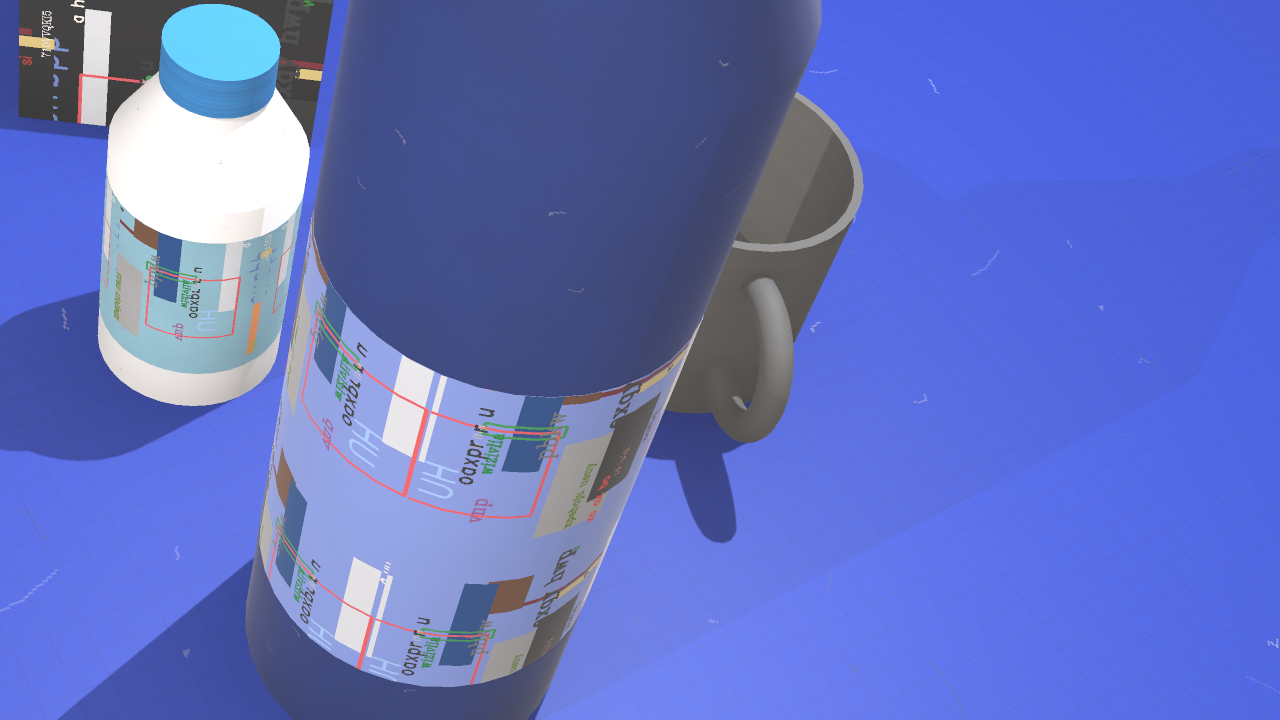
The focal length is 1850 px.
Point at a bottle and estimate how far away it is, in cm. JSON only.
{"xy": [201, 213], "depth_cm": 48.5}
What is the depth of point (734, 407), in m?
0.564
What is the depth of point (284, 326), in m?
0.574
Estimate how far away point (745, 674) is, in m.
0.533
